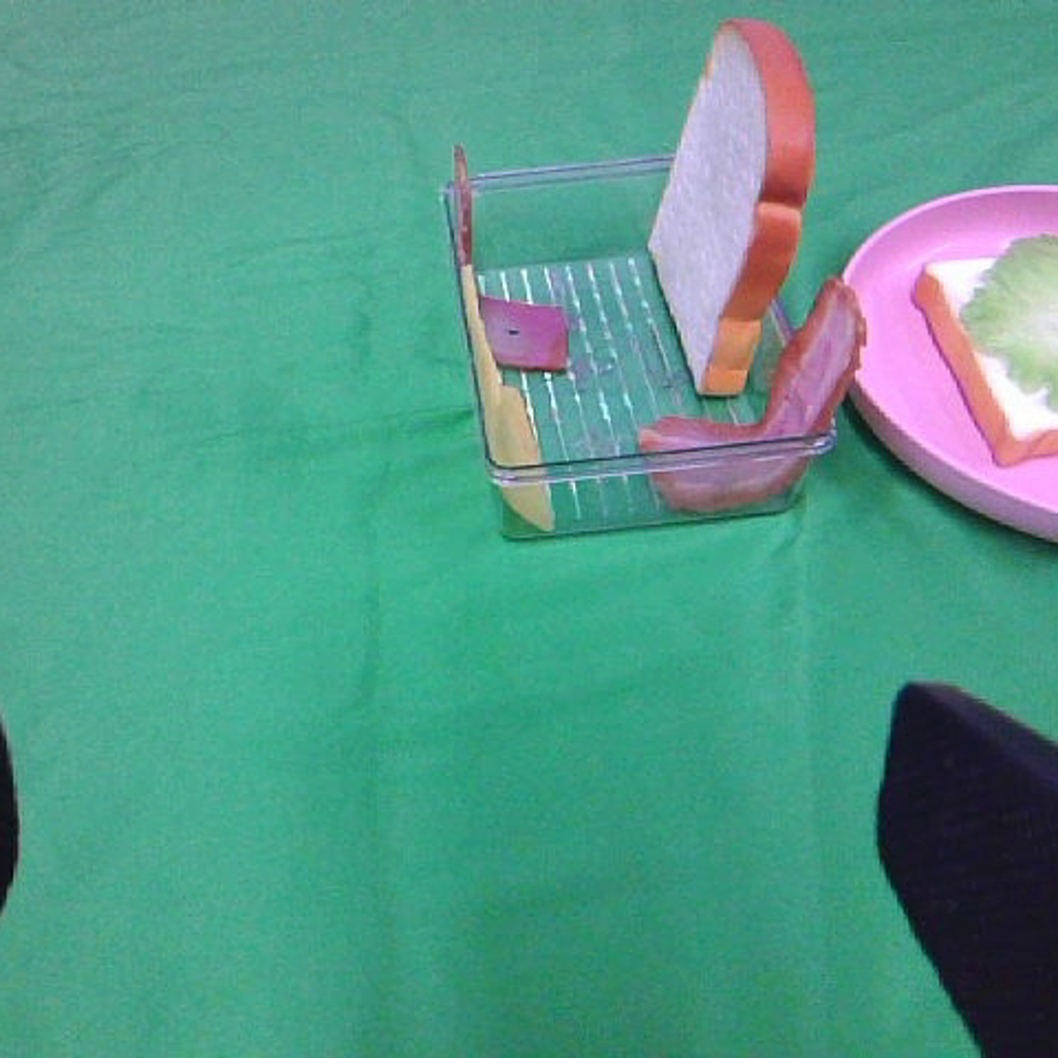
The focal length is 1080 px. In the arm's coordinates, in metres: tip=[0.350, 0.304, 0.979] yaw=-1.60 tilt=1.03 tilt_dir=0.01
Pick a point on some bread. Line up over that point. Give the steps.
Bread: at (726, 230)
Where the gripper would land: below the picture
Error right in the picture: about 0.109 m
Error up in the picture: about 0.309 m
Picture right, in the arm's axes = (cos(yaw), sin(yaw)) = (cos(-1.60), sin(-1.60)) = (-0.029, -1.000)
Picture up, in the arm's axes = (-sin(yaw), cos(yaw)) = (1.000, -0.029)
Move = error right * picture right + error up * picture up = 0.109 * (-0.029, -1.000) + 0.309 * (1.000, -0.029) = (0.306, -0.118) m
Target = tip + move = (0.350, 0.304) + (0.306, -0.118) = (0.656, 0.186) m
Distance to move = sqrt(0.306^2 + (-0.118)^2) = 0.328 m
Lined up to begin with (within 0.02 m)? 0.328 >= 0.02, so no
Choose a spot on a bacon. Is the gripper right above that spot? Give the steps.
Bacon: at (818, 362)
Where the gripper would land: below the picture
Error right in the picture: about 0.135 m
Error up in the picture: about 0.241 m
Picture right, in the arm's axes = (cos(yaw), sin(yaw)) = (cos(-1.60), sin(-1.60)) = (-0.029, -1.000)
Picture up, in the arm's axes = (-sin(yaw), cos(yaw)) = (1.000, -0.029)
Move = error right * picture right + error up * picture up = 0.135 * (-0.029, -1.000) + 0.241 * (1.000, -0.029) = (0.237, -0.142) m
Target = tip + move = (0.350, 0.304) + (0.237, -0.142) = (0.587, 0.162) m
Distance to move = sqrt(0.237^2 + (-0.142)^2) = 0.276 m
Lined up (within 0.02 m)? 0.276 >= 0.02, so no
